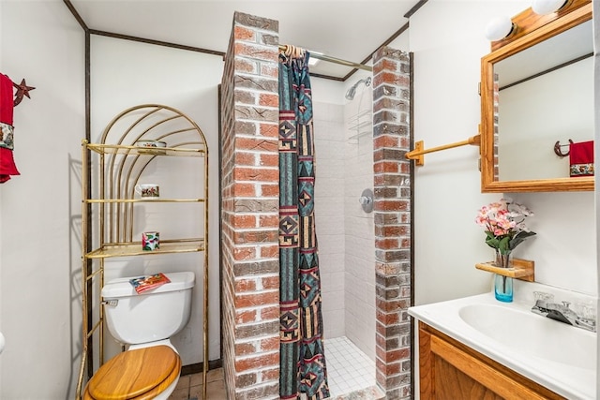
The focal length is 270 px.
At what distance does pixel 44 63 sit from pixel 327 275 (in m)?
2.37

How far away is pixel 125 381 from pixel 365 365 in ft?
5.14

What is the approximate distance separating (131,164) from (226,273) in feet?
3.51

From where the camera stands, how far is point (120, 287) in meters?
1.67

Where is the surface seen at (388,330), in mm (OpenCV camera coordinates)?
(538, 792, 1631)

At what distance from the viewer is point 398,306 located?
5.48ft

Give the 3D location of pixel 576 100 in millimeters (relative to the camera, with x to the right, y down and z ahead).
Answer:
(977, -352, 950)

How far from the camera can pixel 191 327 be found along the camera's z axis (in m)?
2.06

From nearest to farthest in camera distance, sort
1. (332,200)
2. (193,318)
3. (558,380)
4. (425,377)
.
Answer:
(558,380), (425,377), (193,318), (332,200)

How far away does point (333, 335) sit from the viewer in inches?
97.3

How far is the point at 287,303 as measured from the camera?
4.59 ft

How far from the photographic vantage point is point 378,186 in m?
1.69

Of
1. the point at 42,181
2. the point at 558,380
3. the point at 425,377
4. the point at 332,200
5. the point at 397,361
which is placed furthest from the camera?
the point at 332,200

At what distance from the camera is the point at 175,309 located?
178cm

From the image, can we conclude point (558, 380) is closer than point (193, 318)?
Yes

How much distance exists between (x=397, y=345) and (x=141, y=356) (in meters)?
1.52

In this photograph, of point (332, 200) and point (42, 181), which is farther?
point (332, 200)

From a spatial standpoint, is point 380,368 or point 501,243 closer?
point 501,243

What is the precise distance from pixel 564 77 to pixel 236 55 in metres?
1.30

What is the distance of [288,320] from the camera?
1406 millimetres

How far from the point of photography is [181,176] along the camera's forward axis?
2.05 m

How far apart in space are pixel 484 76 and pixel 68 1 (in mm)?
2310

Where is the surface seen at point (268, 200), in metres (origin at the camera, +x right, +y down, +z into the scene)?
(-0.15, 0.00, 1.28)
